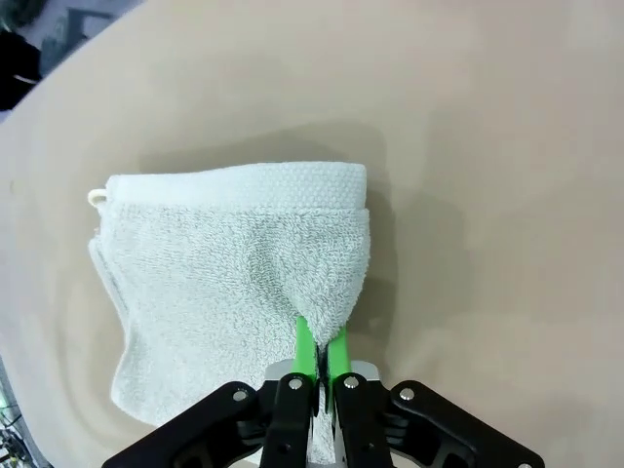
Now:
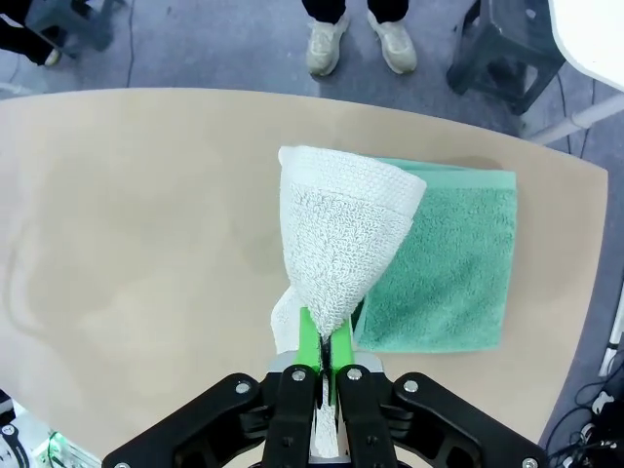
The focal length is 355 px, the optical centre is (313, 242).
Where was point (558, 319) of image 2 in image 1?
out of view
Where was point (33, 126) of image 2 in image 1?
[42, 120]
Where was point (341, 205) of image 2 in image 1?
moved
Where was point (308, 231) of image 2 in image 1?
moved
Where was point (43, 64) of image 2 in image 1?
hidden
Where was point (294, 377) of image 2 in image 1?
on the gripper
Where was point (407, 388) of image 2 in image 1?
on the gripper
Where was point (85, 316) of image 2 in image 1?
hidden
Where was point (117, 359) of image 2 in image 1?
out of view
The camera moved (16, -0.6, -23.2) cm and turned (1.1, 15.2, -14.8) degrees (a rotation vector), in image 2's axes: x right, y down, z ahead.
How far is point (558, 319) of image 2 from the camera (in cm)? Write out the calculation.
Match in image 1: out of view, so can't triangulate
Depth ≈ 33.6 cm
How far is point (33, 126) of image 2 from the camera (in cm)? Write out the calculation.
Match in image 1: (42, 120)
Lens distortion: too large to triangulate
Depth ≈ 43.3 cm
